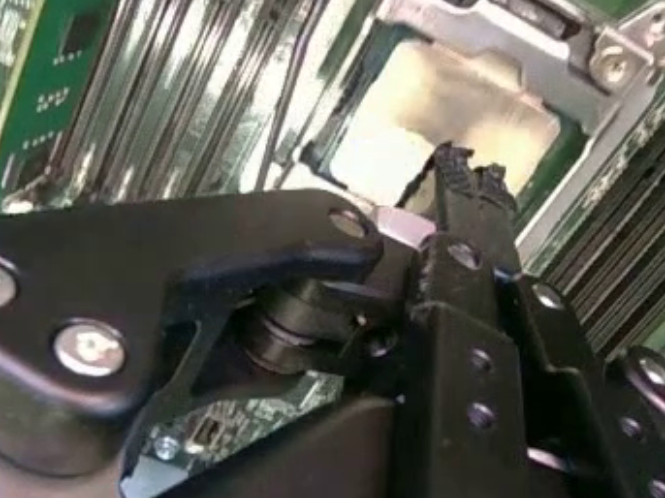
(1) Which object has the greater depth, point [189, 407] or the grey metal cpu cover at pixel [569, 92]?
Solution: The grey metal cpu cover at pixel [569, 92].
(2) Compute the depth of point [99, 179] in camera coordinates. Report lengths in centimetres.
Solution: 19.2 centimetres.
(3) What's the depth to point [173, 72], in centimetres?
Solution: 17.7 centimetres.
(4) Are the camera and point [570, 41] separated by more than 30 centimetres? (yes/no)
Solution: No.
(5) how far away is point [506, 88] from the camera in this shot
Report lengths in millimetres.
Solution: 168 millimetres.
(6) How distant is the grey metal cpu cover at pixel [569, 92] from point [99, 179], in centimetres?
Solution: 11.3 centimetres.
